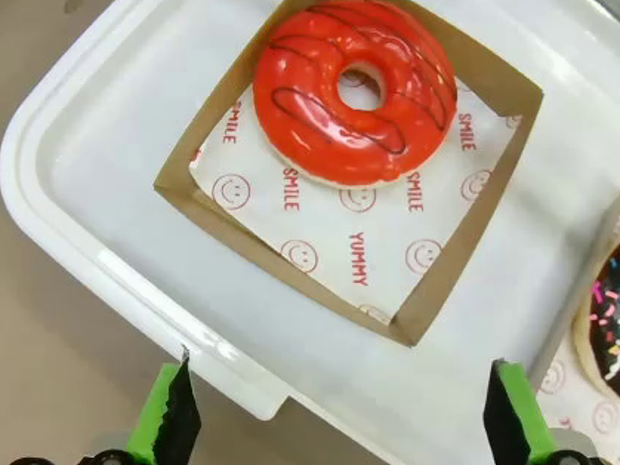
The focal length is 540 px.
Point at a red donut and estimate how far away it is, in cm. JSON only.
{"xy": [346, 147], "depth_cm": 22.4}
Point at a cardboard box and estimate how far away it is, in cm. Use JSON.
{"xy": [511, 95], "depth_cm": 25.6}
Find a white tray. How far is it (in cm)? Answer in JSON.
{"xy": [89, 139], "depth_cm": 23.6}
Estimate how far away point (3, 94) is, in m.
0.244
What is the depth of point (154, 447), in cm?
10.2
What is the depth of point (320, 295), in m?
0.237
